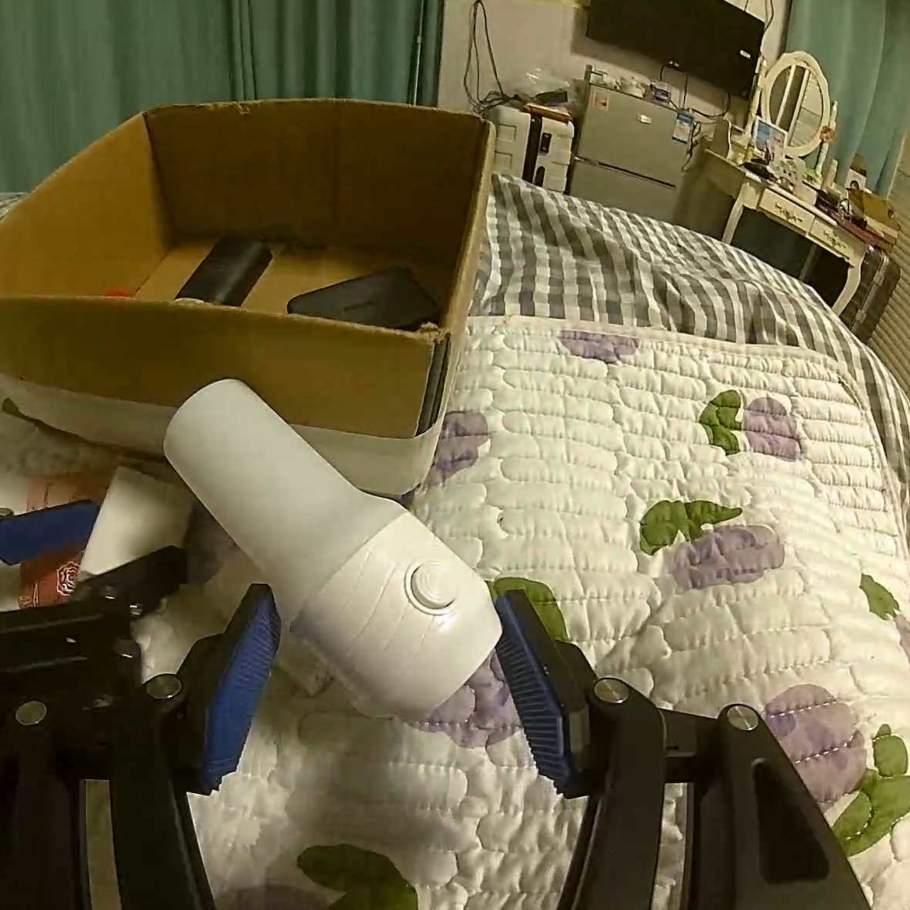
what's the camera-frame offset from the white bottle at x=327, y=541 to the box at x=204, y=356 (left/right, up/down, forward/back)? In cm, please. Use signs: + is right and down and forward. Return JSON. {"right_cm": -4.0, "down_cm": -4.8, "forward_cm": 2.7}
Does the white bottle have a width above 2 cm? Return JSON. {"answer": true}
